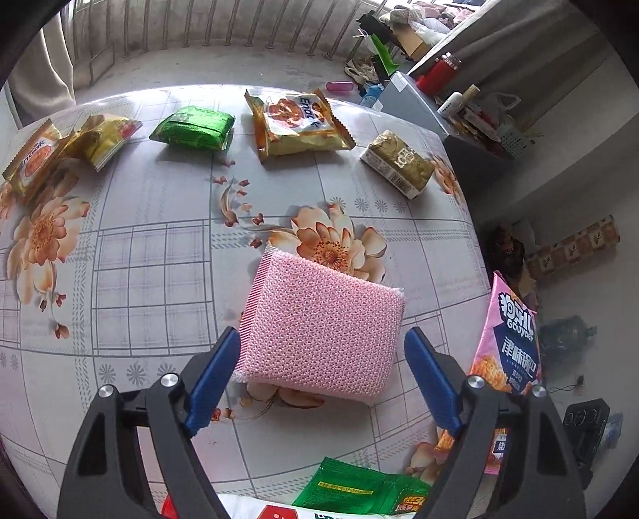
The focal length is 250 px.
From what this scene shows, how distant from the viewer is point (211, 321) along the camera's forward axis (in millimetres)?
153

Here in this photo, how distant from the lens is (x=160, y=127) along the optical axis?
16.1cm

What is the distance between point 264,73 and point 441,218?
52.22 inches

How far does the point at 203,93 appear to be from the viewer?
0.214 meters

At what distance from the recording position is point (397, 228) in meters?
0.237

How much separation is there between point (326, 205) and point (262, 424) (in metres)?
0.185

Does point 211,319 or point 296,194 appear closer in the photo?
point 211,319

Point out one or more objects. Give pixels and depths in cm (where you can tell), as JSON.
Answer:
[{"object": "pink mesh sponge", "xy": [320, 319]}, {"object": "orange snack packet", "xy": [298, 122], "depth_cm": 21.1}, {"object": "green wrapper", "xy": [360, 491]}, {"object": "flower-print table", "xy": [160, 260], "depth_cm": 15.2}, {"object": "gold carton", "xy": [397, 164], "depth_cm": 23.2}, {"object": "green packet", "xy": [192, 128], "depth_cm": 17.0}]

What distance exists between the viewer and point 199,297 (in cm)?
15.5

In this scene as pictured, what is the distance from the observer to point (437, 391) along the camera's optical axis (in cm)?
7.4

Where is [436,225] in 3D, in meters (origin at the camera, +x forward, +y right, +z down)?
(0.260, 0.136, -0.051)

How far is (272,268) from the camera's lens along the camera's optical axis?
152 millimetres

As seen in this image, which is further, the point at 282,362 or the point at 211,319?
the point at 211,319

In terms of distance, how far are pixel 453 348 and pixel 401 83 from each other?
841 mm

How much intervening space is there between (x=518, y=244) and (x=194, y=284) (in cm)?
141.4

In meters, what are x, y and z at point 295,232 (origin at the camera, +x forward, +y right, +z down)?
(0.196, -0.019, -0.030)

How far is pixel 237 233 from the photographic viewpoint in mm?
179
